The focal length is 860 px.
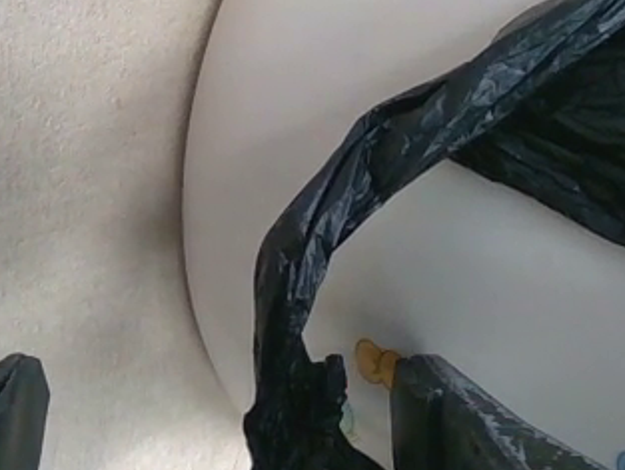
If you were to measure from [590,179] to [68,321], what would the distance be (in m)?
0.114

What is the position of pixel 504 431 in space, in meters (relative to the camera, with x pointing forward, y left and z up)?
(0.109, -0.024, -0.024)

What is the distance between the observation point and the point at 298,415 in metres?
0.142

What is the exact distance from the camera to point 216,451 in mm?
244

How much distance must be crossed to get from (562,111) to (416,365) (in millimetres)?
46

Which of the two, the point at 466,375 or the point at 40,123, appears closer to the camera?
the point at 466,375

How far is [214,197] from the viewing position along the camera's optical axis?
0.617 ft

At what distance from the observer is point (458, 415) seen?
117 mm

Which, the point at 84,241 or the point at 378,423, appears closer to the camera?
the point at 378,423

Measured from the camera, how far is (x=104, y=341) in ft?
0.647

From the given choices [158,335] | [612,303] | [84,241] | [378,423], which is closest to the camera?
[612,303]

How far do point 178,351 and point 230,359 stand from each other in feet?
0.066

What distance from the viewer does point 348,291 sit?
0.515ft

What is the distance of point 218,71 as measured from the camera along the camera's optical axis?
18.6 cm

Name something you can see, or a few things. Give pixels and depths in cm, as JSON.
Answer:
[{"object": "bag", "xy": [304, 401], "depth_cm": 14.2}]

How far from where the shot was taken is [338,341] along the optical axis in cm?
16.0

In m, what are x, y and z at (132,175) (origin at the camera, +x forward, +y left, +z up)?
(0.190, 0.040, 0.013)
